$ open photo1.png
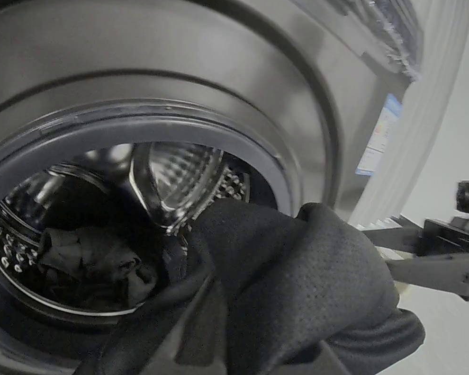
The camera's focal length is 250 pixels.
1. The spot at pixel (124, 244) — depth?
about 15.9 inches
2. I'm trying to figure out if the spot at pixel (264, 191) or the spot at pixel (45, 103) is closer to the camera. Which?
the spot at pixel (45, 103)
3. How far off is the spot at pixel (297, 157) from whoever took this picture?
about 8.8 inches
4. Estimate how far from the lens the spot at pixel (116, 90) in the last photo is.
about 4.5 inches
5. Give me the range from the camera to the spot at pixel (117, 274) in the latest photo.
about 13.9 inches
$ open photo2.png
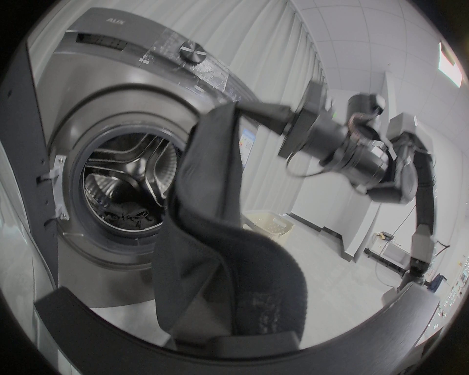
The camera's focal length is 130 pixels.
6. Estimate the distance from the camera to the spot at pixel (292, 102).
about 45.9 inches
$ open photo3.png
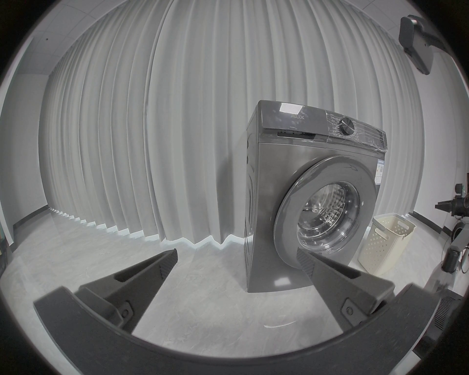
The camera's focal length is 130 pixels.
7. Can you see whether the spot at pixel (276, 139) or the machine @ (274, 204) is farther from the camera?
the machine @ (274, 204)
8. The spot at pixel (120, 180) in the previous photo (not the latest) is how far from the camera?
about 15.9 inches
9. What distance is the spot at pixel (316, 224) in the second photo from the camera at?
about 80.8 inches
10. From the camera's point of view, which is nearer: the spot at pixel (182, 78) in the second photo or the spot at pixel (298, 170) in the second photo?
the spot at pixel (182, 78) in the second photo
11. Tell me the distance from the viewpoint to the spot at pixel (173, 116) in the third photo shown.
about 26.4 inches
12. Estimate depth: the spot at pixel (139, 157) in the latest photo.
about 29.8 inches
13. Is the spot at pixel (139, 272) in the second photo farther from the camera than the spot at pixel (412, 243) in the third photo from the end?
yes
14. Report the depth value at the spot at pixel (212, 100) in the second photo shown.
about 10.3 inches
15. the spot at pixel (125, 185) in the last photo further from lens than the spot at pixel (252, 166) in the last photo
yes
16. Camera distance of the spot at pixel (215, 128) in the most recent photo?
about 26.7 inches
